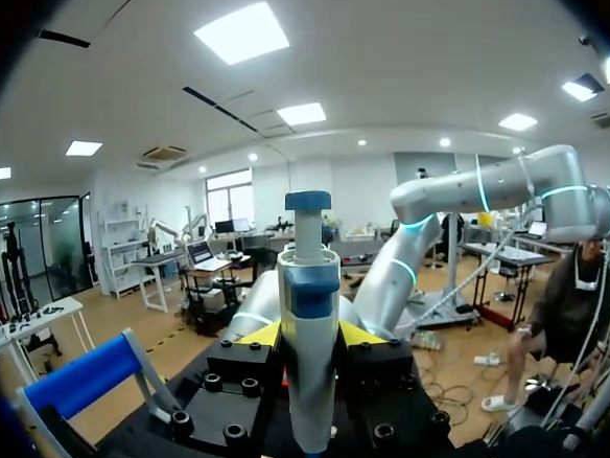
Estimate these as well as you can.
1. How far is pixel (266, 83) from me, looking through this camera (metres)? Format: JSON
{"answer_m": 2.01}
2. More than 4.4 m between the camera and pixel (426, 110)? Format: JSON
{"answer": false}
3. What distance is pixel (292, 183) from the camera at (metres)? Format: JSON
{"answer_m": 5.46}
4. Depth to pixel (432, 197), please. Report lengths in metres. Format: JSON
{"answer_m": 0.43}
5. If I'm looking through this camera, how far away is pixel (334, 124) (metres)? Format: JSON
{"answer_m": 3.47}
